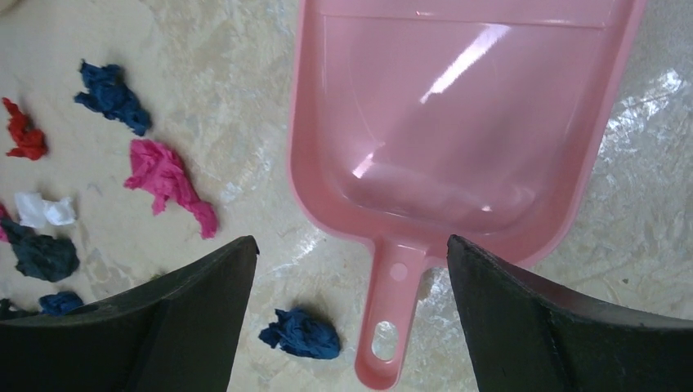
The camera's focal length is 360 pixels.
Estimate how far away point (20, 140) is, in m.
0.303
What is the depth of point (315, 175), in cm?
20.5
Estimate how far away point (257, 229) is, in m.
0.251
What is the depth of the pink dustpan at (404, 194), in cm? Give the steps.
True size ~ 13.7 cm
Opposite edges: (296, 194), (581, 194)
Size in pixels = 581 - 296 = 285 px
Depth = focal length * true size / size in pixels = 360 * 13.7 / 285 = 17.3 cm
